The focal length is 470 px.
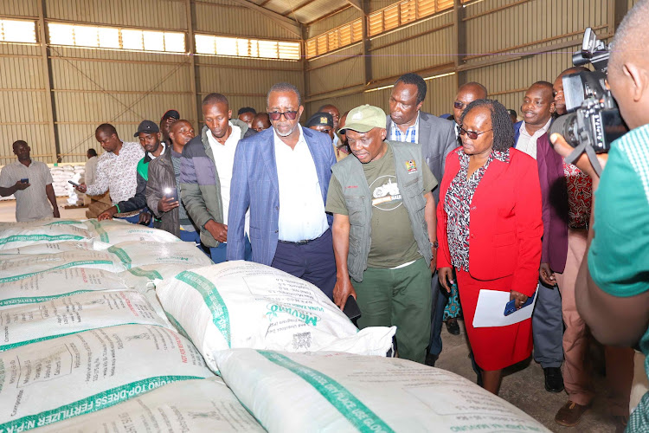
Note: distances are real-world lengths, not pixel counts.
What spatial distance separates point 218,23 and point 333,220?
1647cm

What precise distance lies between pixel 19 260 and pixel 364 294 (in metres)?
1.92

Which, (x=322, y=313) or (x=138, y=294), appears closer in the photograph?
(x=322, y=313)

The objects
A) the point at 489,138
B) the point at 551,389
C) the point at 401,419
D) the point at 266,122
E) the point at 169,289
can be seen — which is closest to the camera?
the point at 401,419

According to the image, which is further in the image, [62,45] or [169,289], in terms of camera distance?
[62,45]

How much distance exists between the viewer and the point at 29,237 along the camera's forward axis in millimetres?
3180

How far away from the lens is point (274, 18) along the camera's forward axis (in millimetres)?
17875

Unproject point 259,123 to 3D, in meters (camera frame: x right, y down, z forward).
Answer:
(-0.85, -1.21, 6.09)

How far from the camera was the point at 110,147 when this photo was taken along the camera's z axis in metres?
5.21

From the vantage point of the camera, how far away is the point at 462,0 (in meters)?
12.2

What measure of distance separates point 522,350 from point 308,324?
152 centimetres

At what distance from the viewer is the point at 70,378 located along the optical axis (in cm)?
127

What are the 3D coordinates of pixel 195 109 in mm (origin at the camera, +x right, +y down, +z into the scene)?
(-4677, -3864, 16969)

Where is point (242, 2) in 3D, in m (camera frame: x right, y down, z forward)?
(-3.02, -7.91, 17.34)

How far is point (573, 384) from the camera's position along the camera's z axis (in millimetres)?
2605

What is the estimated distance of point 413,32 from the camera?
13648mm

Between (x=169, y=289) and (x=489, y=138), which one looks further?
(x=489, y=138)

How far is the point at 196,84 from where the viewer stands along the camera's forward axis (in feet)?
55.8

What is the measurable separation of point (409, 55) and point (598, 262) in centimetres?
1422

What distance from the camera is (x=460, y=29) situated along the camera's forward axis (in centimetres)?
1230

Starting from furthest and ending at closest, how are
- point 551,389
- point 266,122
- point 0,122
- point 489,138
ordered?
1. point 0,122
2. point 266,122
3. point 551,389
4. point 489,138

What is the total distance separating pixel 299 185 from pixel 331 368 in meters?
1.77

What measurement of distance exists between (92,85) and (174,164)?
13.9 m
